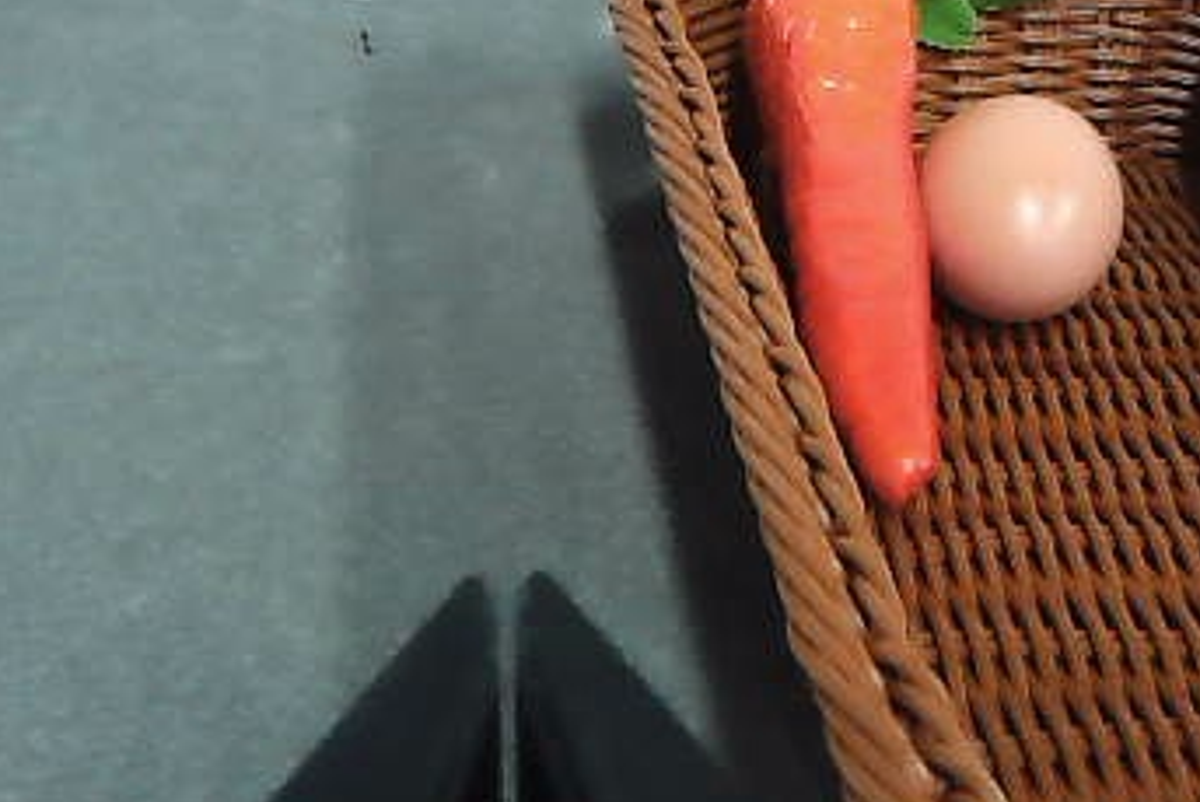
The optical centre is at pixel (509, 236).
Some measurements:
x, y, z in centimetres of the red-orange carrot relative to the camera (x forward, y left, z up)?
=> (32.2, -7.0, 0.7)
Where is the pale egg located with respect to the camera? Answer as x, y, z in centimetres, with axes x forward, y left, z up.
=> (32.7, -10.4, 0.7)
